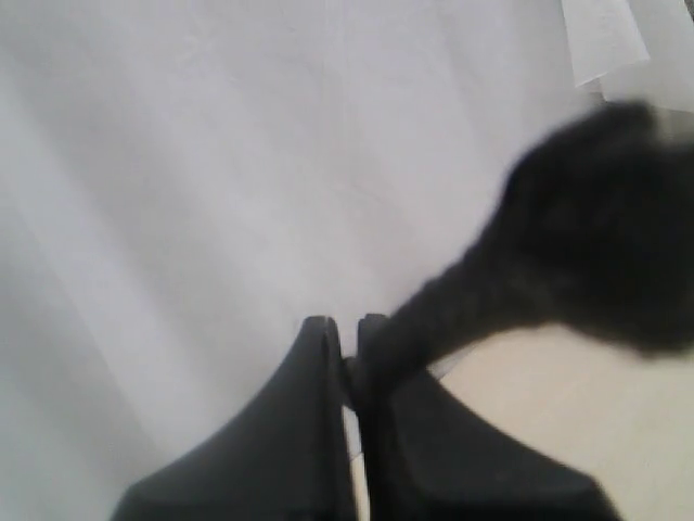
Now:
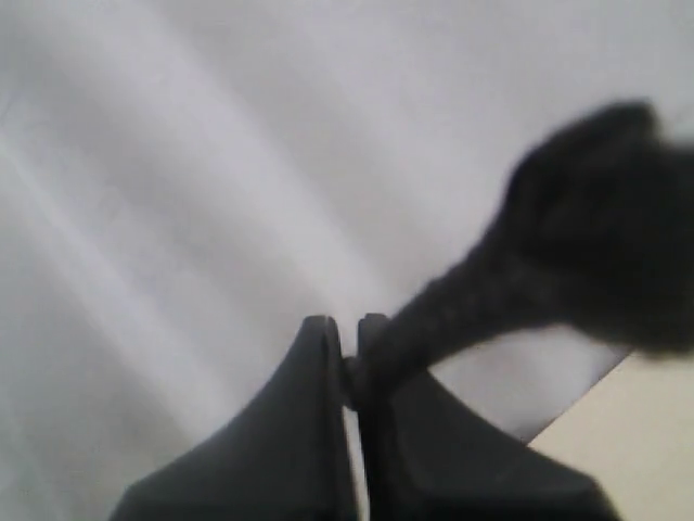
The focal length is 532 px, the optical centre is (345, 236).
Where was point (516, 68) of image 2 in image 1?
[333, 142]
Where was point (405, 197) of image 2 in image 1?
[216, 248]
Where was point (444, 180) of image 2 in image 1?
[257, 236]
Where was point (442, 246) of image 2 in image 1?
[249, 300]
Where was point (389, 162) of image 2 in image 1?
[203, 212]
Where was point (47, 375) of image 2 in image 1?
out of view
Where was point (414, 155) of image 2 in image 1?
[230, 208]
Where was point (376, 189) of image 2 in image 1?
[187, 237]
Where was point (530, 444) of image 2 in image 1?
hidden
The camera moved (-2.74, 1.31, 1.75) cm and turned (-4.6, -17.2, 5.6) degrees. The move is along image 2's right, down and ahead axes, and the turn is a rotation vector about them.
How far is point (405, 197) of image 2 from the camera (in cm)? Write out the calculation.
Match in image 1: (216, 248)
Lens distortion: small
Without the rotation = (216, 248) rotated by (4.6, 17.2, -5.6) degrees = (378, 210)
Parallax in x = 378 - 405 = -27 px
Pixels from centre = 378 - 345 = 33 px
Depth = (focal length · move right - pixels from centre · move ahead) / parallax = (532 · (-2.74) - 33 · 1.75) / (-27) = (-1457.68 - 57.75) / (-27) = -1515.43 / (-27) = 56.1 cm
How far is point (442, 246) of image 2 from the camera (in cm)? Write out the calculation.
Match in image 1: (249, 300)
Lens distortion: small
Without the rotation = (249, 300) rotated by (4.6, 17.2, -5.6) degrees = (415, 258)
Parallax in x = 415 - 442 = -27 px
Pixels from centre = 415 - 345 = 70 px
Depth = (focal length · move right - pixels from centre · move ahead) / parallax = (532 · (-2.74) - 70 · 1.75) / (-27) = (-1457.68 - 122.5) / (-27) = -1580.18 / (-27) = 58.5 cm
